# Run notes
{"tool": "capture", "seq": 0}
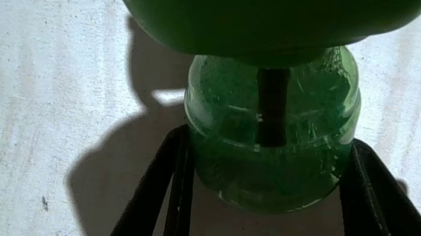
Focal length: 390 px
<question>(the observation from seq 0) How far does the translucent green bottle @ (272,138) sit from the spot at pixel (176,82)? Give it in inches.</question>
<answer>roughly 1.9 inches</answer>
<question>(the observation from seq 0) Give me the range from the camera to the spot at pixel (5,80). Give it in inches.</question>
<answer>roughly 5.4 inches</answer>
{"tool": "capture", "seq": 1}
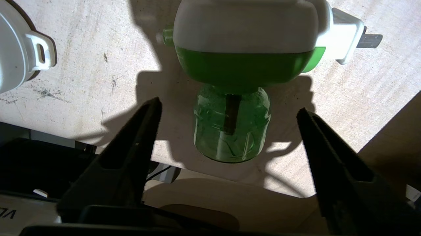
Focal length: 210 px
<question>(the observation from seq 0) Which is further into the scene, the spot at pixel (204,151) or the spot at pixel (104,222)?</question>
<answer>the spot at pixel (104,222)</answer>
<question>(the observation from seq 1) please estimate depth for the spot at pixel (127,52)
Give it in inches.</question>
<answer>roughly 5.0 inches</answer>
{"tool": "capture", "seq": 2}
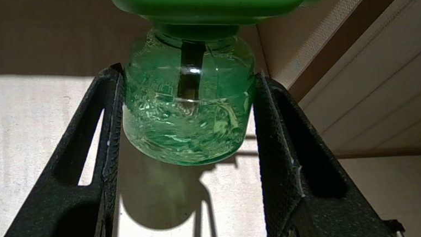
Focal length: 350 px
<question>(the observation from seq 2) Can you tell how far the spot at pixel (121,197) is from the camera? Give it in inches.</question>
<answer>roughly 8.5 inches</answer>
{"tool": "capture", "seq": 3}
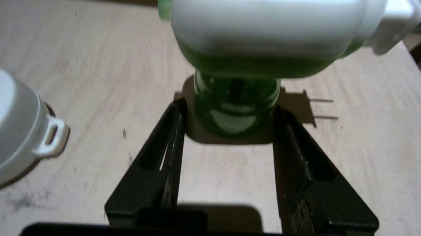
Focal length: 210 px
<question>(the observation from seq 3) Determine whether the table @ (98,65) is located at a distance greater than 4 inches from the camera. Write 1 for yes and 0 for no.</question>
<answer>1</answer>
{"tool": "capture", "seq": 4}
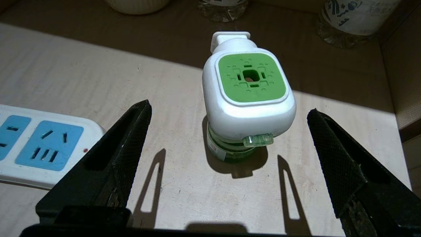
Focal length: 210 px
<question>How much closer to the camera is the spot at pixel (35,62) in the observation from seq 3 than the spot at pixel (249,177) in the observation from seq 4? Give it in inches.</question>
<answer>1.5 inches</answer>
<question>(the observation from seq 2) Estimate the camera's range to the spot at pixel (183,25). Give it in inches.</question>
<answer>roughly 4.2 inches</answer>
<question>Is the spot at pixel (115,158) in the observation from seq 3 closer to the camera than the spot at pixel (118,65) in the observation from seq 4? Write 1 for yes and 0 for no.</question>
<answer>1</answer>
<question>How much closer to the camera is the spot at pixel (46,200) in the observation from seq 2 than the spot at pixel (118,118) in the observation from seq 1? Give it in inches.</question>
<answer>3.1 inches</answer>
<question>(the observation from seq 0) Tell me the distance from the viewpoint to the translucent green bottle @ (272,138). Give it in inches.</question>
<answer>roughly 4.0 inches</answer>
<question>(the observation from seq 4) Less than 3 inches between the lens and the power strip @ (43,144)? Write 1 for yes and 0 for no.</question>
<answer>0</answer>
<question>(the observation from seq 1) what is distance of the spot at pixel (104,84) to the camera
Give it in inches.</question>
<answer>roughly 5.5 inches</answer>
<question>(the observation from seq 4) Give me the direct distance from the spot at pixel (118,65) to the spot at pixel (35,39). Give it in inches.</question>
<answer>roughly 4.3 inches</answer>
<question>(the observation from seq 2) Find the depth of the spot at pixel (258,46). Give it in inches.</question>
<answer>roughly 11.9 inches</answer>
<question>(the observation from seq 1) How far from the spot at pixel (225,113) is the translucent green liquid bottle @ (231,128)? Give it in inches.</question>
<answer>roughly 0.3 inches</answer>
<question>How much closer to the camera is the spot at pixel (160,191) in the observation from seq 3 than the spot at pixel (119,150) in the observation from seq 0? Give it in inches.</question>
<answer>2.6 inches</answer>
